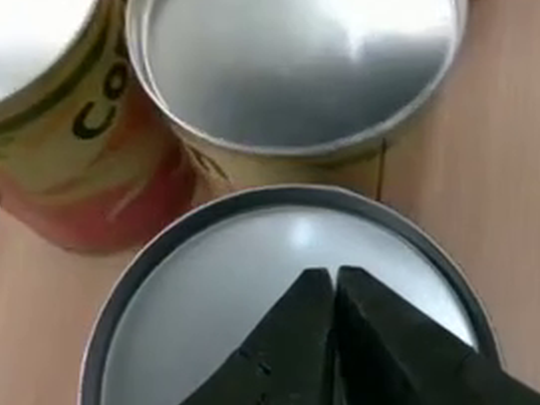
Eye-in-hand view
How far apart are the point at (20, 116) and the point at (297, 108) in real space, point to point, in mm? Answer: 59 millimetres
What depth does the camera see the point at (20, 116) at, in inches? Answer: 5.3 inches
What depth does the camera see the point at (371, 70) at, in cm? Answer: 12.0 centimetres
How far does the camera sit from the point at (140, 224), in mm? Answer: 200 millimetres
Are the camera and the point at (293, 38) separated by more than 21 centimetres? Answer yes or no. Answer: No
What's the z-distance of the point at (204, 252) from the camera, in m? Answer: 0.113 metres
